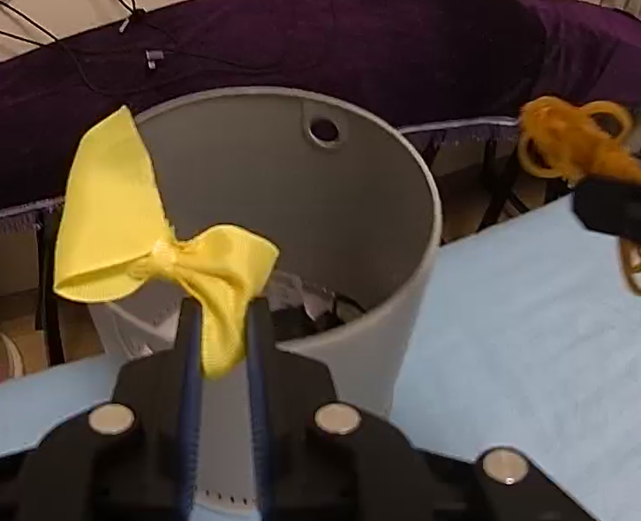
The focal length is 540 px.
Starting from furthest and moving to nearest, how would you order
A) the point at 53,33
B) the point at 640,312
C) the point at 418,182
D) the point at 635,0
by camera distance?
the point at 635,0 → the point at 53,33 → the point at 640,312 → the point at 418,182

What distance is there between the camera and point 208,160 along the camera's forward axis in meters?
0.413

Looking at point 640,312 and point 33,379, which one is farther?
point 640,312

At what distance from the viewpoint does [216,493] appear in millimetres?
403

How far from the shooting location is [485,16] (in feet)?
2.585

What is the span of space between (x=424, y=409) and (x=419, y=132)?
1.387ft

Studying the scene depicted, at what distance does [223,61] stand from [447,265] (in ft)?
1.259

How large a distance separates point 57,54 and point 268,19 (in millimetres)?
314

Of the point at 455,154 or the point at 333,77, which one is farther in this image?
the point at 455,154

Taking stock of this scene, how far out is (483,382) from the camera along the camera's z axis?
0.554 metres

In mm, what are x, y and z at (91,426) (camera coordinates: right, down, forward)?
(-34, 26, 75)

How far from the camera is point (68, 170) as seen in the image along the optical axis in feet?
1.939

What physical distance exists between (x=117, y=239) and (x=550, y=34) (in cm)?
89.7

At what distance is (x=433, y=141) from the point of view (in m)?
0.810

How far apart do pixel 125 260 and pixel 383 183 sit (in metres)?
0.276

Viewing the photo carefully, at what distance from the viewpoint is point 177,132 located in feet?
1.247

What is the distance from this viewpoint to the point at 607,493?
1.537ft

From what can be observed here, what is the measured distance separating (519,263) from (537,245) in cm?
4.9

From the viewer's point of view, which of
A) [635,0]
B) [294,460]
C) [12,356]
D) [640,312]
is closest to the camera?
[294,460]

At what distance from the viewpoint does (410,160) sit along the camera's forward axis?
1.117 ft

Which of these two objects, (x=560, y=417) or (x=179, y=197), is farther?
(x=560, y=417)

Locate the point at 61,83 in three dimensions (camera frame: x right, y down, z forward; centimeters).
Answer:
(-34.1, -23.2, 63.4)

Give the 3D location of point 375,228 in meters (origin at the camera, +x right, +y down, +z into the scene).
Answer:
(0.042, -0.024, 0.415)
